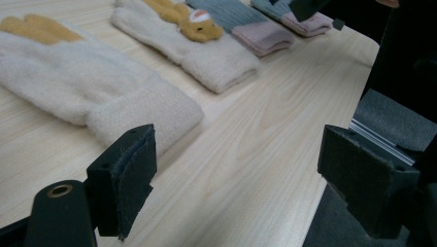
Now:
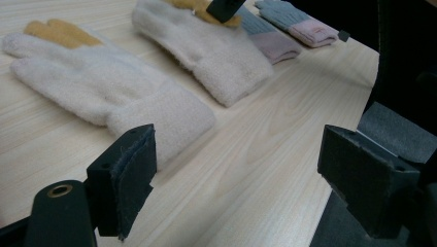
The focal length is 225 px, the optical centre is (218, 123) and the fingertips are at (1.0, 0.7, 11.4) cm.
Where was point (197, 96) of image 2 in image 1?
[184, 91]
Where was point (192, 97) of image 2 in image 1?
[178, 92]
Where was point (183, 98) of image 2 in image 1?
[169, 93]
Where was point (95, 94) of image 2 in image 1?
[73, 92]
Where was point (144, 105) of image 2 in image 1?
[127, 102]
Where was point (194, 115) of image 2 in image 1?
[180, 111]
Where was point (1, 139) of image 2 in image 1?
out of view
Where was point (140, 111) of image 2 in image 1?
[122, 109]
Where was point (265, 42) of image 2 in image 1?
[255, 33]
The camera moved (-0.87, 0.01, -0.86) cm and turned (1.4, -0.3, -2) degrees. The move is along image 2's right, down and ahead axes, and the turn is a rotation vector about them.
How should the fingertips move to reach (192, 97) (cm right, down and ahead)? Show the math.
Match in image 1: (178, 92)
Lens distortion: small
Without the rotation = (178, 92) rotated by (-1.4, 0.3, 2) degrees = (180, 96)
Disparity in x = 180 − 192 = -12 px
Pixels from centre = 180 − 218 = -38 px
Depth = (focal length × move right − pixels from centre × move ahead) / disparity = (225 × (-0.87) − (-38) × (-0.86)) / (-12) = (-195.75 − 32.68) / (-12) = -228.43 / (-12) = 19.0 cm
Right of the camera = (x − centre x) × depth / focal length = (192 − 218) × 19.0 / 225 = -2.2 cm
Down from the camera = (y − centre y) × depth / focal length = (97 − 123) × 19.0 / 225 = -2.2 cm
From the fingertips = (right, down, depth) − fingertips = (-2.2, -2.2, 19.0) − (1.0, 0.7, 11.4) = (-3.2, -2.9, 7.6) cm
Between the fingers? no
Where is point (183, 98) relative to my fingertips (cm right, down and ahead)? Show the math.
Match in image 1: (169, 93)
Lens distortion: small
Without the rotation = (169, 93) rotated by (-1.4, 0.3, 2) degrees = (171, 97)
Disparity in x = 171 − 183 = -12 px
Pixels from centre = 171 − 218 = -47 px
Depth = (focal length × move right − pixels from centre × move ahead) / disparity = (225 × (-0.87) − (-47) × (-0.86)) / (-12) = (-195.75 − 40.42) / (-12) = -236.17 / (-12) = 19.7 cm
Right of the camera = (x − centre x) × depth / focal length = (183 − 218) × 19.7 / 225 = -3.1 cm
Down from the camera = (y − centre y) × depth / focal length = (98 − 123) × 19.7 / 225 = -2.2 cm
From the fingertips = (right, down, depth) − fingertips = (-3.1, -2.2, 19.7) − (1.0, 0.7, 11.4) = (-4.1, -2.9, 8.3) cm
Between the fingers? no
